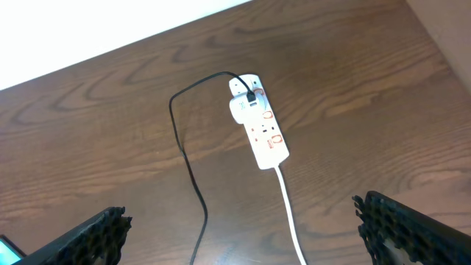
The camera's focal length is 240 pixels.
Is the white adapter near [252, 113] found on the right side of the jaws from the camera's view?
Yes
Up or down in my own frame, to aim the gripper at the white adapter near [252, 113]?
The gripper should go down.
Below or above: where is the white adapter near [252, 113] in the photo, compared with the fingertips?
In the photo, the white adapter near [252, 113] is above the fingertips.
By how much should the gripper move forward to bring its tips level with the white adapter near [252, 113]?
The white adapter near [252, 113]: 14.5 in.
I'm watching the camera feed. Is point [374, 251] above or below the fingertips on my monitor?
Point [374, 251] appears below the fingertips in the picture.
